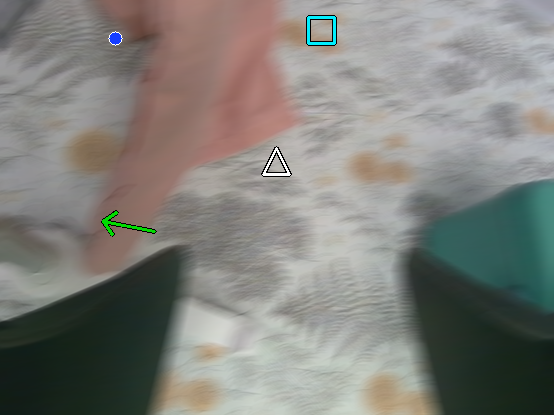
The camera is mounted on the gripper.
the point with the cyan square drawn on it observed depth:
46.5 cm
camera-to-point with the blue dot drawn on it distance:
40.3 cm
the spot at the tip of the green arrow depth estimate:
25.5 cm
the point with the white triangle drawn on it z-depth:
40.7 cm
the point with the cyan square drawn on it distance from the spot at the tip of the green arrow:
35.1 cm
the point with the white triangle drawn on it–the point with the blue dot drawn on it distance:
20.8 cm
